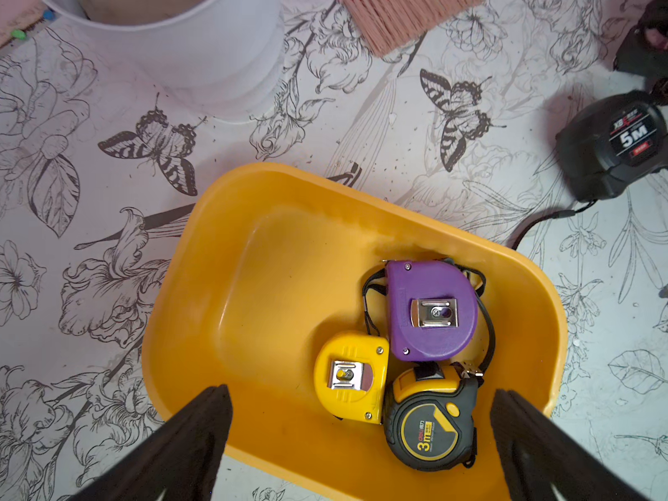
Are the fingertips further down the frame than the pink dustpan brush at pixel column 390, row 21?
yes
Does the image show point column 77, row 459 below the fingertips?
yes
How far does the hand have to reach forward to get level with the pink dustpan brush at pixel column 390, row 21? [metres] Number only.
0.238
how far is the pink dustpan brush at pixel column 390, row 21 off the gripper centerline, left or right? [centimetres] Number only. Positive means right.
2.3
